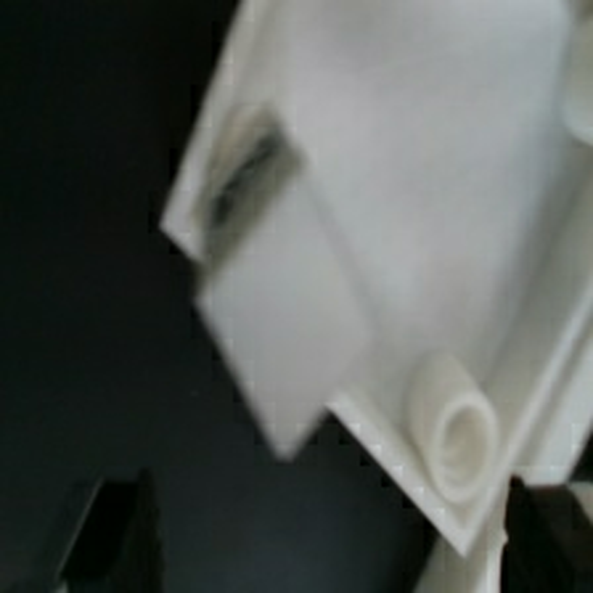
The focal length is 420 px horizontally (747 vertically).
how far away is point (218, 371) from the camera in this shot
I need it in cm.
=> Estimated at 19.8 cm.
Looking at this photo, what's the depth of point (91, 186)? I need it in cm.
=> 17.1 cm from the camera.
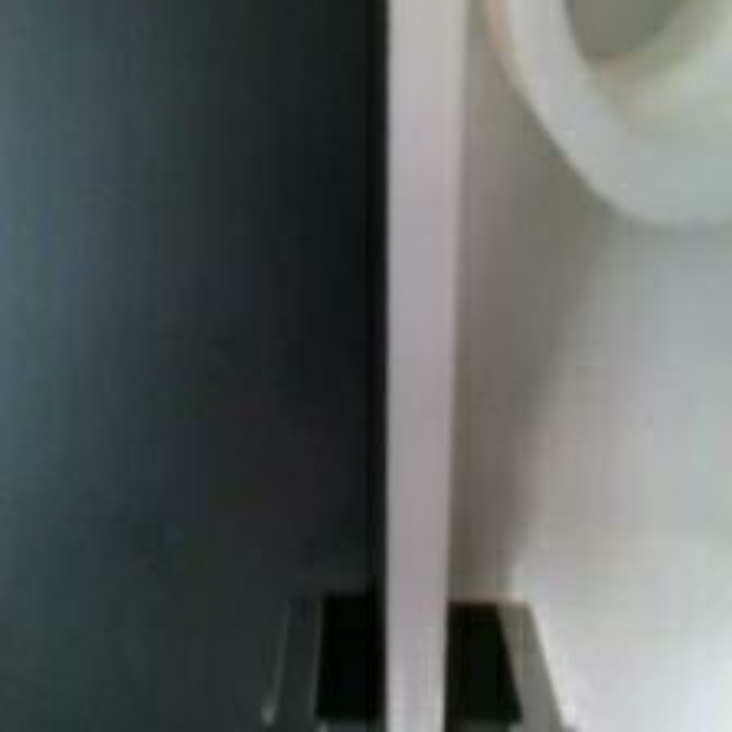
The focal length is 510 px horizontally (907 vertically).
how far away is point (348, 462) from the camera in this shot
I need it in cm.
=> Estimated at 9.9 cm.
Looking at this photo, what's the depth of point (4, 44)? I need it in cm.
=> 9.1 cm from the camera.
